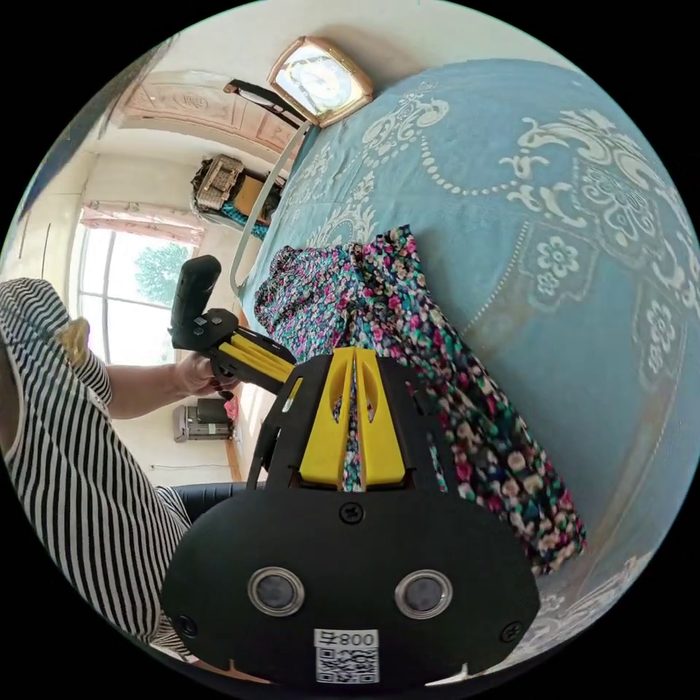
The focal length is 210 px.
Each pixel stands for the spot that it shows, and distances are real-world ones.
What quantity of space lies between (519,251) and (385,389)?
0.165 meters

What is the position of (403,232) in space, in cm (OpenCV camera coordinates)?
(5.6, -13.7, 20.1)

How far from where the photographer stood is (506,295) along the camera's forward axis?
13.5cm

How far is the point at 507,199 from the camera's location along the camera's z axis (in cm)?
12.7

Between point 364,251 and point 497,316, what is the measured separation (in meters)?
0.173

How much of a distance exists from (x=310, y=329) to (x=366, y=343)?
13.6cm

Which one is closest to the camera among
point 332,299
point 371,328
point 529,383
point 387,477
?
point 387,477

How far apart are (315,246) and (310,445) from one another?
0.407 metres

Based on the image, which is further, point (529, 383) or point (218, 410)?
point (218, 410)

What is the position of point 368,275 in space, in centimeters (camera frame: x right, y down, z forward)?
(1.9, -9.8, 24.0)

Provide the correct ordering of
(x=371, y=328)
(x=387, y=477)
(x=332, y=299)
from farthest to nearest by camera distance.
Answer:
(x=332, y=299), (x=371, y=328), (x=387, y=477)

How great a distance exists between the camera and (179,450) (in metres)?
2.402

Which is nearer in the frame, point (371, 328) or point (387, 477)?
point (387, 477)

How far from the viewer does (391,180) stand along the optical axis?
0.242m

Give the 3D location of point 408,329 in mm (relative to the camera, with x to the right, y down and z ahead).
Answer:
(54, -25, 195)

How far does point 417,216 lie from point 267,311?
1.200 feet

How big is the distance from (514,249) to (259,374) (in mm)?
244

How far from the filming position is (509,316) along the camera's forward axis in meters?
0.133

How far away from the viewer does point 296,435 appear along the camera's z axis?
69mm

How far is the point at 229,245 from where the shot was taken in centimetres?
198.2

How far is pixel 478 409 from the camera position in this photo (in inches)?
5.11

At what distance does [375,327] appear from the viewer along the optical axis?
0.211 metres

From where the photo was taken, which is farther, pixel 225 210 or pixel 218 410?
pixel 218 410
